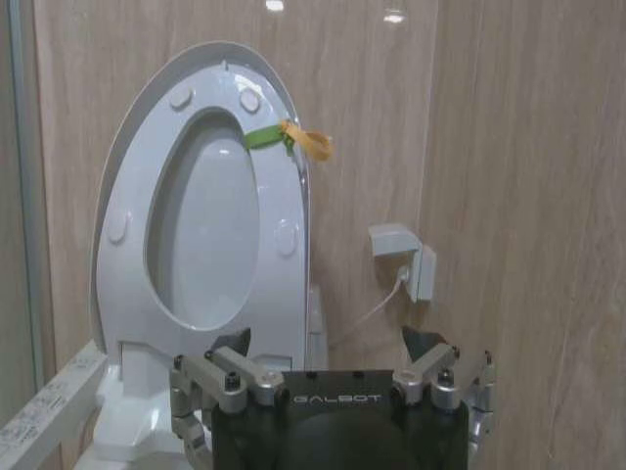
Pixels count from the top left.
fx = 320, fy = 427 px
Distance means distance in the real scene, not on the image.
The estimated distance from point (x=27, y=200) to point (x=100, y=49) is 15.1 in.
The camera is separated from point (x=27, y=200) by 34.8 in.
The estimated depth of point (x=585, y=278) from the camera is 14.4 in.
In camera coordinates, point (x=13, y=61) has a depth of 32.5 in.
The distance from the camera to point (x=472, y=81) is 26.5 in.
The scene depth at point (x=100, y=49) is 33.9 in.
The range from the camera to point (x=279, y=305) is 20.5 in.
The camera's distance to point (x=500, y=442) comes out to 20.1 in.
